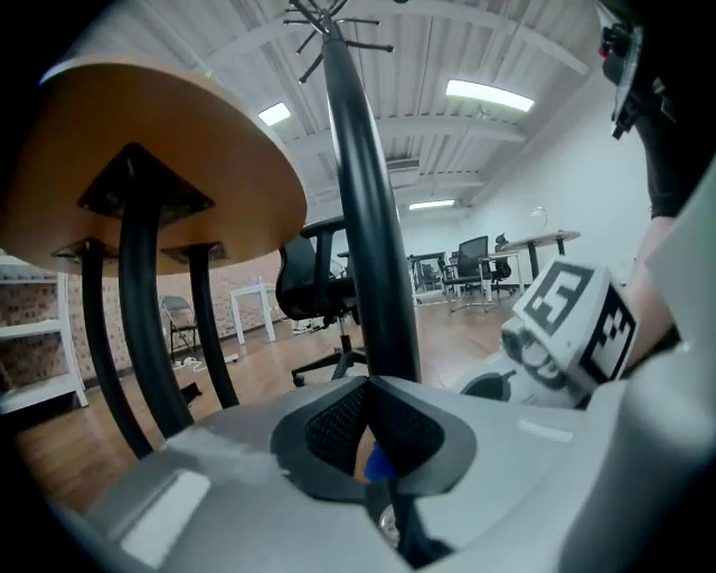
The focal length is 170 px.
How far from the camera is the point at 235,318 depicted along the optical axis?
2.148 metres

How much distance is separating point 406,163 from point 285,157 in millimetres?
3923

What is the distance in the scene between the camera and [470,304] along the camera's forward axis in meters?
2.536

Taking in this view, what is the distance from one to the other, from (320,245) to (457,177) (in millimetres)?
5451

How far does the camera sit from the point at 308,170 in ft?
9.358

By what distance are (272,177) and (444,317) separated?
7.713ft

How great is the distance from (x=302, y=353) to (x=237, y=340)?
1.746 metres

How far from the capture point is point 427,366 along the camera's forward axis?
97.9 cm

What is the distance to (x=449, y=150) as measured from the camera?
298.9 centimetres

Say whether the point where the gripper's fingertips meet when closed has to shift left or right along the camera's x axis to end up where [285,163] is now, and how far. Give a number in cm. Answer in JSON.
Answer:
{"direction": "left", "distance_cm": 14.9}

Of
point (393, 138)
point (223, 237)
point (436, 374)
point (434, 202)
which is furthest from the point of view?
point (434, 202)

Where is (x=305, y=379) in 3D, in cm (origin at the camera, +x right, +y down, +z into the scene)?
(-38.7, 56.4, 98.8)

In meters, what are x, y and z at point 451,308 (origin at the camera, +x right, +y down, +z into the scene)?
(1.485, 0.267, 2.742)

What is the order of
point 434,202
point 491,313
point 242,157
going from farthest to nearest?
point 434,202 > point 491,313 > point 242,157

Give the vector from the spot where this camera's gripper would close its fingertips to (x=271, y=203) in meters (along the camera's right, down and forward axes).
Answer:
(-0.238, -0.273, 0.241)

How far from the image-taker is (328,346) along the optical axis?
1680mm

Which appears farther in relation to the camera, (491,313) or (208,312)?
(491,313)

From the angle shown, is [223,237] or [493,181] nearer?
[223,237]

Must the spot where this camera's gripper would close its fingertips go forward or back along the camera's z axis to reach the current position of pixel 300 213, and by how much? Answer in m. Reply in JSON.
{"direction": "forward", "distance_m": 0.330}

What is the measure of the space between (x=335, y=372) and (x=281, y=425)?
0.812m

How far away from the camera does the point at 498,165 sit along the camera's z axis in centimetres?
298.5

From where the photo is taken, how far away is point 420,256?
532.4cm

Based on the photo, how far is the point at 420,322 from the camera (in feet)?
6.937

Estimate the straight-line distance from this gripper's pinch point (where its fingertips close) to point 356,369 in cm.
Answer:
104.6

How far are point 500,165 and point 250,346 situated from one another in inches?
251.08

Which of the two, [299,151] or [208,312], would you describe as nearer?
[208,312]

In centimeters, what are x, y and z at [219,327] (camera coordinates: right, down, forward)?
(-248.7, 58.7, 231.8)
